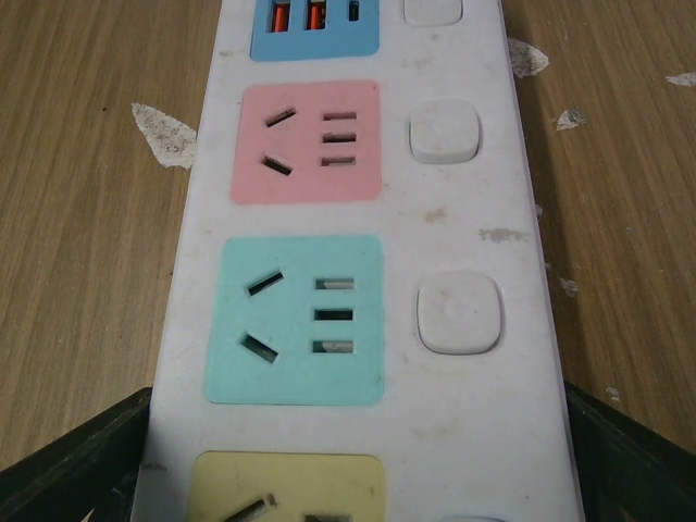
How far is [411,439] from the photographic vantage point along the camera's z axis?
7.3 cm

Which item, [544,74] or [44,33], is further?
[44,33]

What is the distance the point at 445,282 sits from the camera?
0.08m

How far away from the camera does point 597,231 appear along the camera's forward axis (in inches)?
4.53

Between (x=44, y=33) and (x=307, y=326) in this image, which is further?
(x=44, y=33)

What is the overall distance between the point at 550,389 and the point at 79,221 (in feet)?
0.46

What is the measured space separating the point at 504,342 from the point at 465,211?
2.7 cm

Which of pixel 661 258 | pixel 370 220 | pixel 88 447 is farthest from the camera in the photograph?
pixel 661 258

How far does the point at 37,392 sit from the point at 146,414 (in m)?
0.06

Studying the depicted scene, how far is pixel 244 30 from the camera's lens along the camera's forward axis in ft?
0.37

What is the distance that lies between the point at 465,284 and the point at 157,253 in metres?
0.09

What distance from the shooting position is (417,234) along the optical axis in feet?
0.28

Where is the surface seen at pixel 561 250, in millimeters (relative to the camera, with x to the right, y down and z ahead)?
(57, -3, 114)

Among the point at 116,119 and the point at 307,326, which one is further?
the point at 116,119

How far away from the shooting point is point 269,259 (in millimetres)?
87

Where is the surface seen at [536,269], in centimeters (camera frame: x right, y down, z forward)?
(3.6, 0.1, 8.2)

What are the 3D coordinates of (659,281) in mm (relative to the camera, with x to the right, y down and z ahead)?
(80, 5, 108)

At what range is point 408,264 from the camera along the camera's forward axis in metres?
0.09

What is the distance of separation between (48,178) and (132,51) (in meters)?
0.06

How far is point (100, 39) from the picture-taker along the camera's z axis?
16.3 cm

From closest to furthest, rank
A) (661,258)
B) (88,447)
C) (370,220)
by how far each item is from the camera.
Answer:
(88,447)
(370,220)
(661,258)

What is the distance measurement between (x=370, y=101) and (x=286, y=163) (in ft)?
0.08

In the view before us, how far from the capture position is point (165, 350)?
82 millimetres
